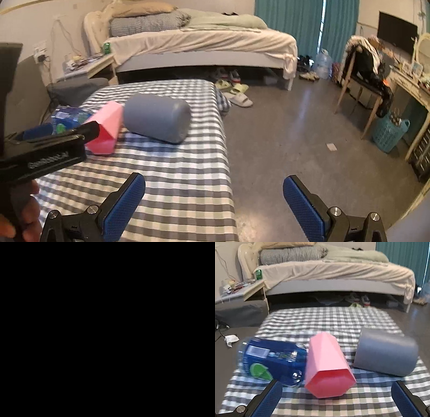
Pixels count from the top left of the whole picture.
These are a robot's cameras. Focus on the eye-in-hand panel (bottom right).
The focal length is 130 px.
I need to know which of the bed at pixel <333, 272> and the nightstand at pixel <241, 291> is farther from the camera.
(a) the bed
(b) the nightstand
a
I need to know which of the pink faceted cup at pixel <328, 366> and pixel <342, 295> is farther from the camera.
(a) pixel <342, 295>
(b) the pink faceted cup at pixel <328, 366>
a
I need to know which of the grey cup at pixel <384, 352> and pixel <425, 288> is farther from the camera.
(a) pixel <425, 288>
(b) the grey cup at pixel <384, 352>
a
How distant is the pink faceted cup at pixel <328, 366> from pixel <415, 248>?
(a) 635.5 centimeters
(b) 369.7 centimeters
b
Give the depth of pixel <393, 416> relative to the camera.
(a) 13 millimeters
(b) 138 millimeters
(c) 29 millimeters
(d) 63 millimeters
b
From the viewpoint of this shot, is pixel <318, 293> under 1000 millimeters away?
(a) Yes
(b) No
b
